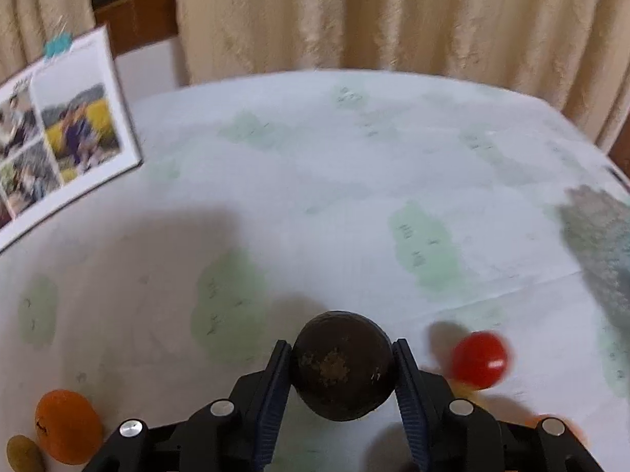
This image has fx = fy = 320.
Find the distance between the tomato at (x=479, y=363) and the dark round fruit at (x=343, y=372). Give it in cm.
Just about 6.6 cm.
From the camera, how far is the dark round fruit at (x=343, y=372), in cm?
About 10.2 cm from the camera.
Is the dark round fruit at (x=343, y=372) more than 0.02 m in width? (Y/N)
Y.
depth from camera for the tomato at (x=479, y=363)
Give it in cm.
Roughly 12.6 cm.
